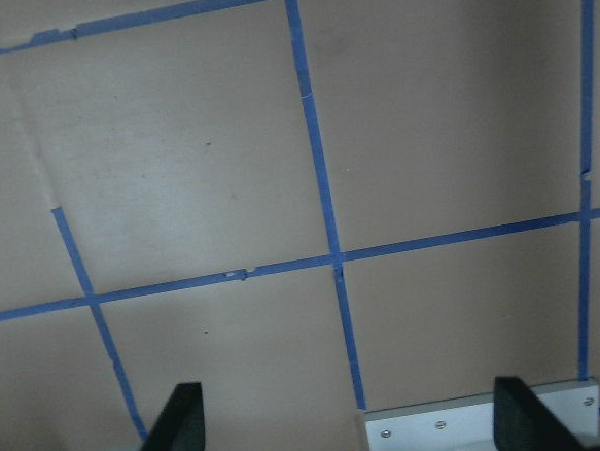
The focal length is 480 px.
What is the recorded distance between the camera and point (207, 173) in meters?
0.434

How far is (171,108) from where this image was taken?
41.3cm

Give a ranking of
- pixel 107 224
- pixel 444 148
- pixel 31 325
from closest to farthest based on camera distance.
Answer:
pixel 444 148
pixel 107 224
pixel 31 325

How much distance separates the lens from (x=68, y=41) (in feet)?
1.293

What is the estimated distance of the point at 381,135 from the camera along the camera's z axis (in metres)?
0.420

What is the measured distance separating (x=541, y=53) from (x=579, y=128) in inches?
3.02

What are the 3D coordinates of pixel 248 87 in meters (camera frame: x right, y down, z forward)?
(-0.044, -0.118, 0.406)

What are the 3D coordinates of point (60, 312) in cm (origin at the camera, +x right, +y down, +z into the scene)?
(-24.1, 8.7, 48.7)

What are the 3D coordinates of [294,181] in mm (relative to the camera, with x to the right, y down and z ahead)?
(-5, -40, 436)

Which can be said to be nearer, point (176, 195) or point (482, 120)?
point (482, 120)

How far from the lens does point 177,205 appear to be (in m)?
0.445

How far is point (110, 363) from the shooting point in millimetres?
509

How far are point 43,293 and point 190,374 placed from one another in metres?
0.168

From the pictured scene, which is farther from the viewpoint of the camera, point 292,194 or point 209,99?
point 292,194

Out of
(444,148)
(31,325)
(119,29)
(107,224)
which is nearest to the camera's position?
(119,29)

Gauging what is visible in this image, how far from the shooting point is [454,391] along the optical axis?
51.9cm

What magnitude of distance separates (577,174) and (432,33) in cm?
18.7

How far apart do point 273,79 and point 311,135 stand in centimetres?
5.7

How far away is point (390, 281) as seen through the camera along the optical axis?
47.2cm

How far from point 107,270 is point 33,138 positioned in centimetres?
13.7

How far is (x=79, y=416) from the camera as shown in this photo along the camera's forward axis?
53.5 centimetres

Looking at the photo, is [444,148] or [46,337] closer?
[444,148]

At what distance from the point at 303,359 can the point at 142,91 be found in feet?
1.003
